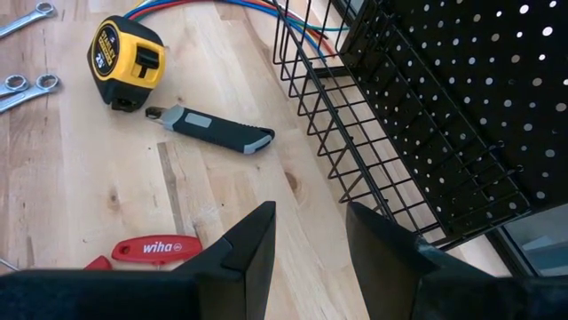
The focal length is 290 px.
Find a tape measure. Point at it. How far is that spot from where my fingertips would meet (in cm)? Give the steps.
Where the fingertips would meet: pixel (312, 210), depth ≈ 10.9 cm
Tape measure: pixel (127, 52), depth ≈ 28.5 cm
Ahead = object depth - fingertip depth = 28.5 - 10.9 = 17.6 cm
Right of the fingertips ≈ -16.8 cm
Down from the fingertips ≈ -12.8 cm
Total distance = √(ahead² + right² + down²) = √(17.6² + (-16.8)² + (-12.8)²) = 27.5 cm
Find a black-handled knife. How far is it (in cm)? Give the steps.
Pixel: (243, 138)
Edges: (146, 112), (268, 144)
Span in pixels = √((268 - 146)² + (144 - 112)²) = 126 px
Physical span ≈ 14.9 cm
Depth = focal length × physical span / span in pixels = 290 × 14.9 / 126 = 34.3 cm
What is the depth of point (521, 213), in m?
0.239
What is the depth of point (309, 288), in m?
0.287
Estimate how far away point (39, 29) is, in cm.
36.0
